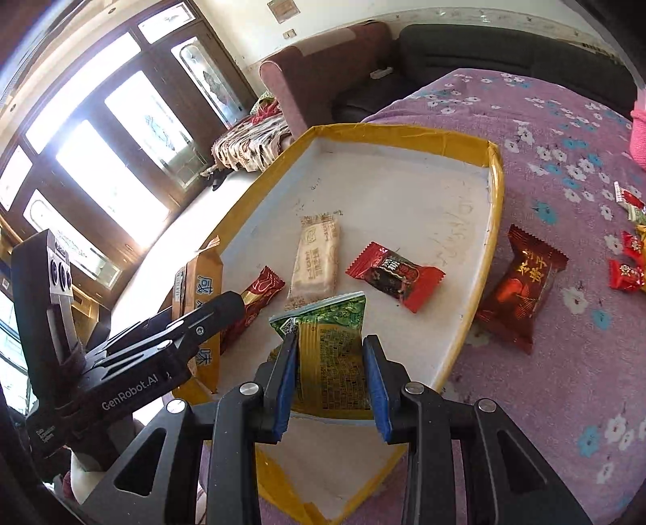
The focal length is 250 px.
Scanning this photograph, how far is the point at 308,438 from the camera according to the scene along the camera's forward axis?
0.138 m

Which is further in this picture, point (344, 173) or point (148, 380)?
point (344, 173)

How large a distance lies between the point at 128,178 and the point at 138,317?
4.900 feet

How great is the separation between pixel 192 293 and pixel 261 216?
142 millimetres

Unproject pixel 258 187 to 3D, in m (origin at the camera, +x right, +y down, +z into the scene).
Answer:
(-0.077, -0.098, 0.251)

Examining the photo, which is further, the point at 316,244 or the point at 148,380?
the point at 316,244

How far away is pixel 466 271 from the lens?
0.533 feet

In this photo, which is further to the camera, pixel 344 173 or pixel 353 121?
pixel 353 121

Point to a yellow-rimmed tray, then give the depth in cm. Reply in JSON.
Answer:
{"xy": [403, 135], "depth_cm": 22.6}

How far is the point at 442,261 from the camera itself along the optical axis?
0.173 m

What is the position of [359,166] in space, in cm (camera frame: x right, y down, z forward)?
(3.4, -12.7, 26.2)

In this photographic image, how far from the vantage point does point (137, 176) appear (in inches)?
76.20

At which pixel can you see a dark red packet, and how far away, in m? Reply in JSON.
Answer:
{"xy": [521, 286], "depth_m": 0.118}

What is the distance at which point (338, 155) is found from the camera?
28.6 cm

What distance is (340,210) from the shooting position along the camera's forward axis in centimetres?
23.6

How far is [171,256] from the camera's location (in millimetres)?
2002

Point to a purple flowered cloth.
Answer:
(525, 120)

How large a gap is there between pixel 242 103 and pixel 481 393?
11.250 ft

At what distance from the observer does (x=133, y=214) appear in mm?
2092

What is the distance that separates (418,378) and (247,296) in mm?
151
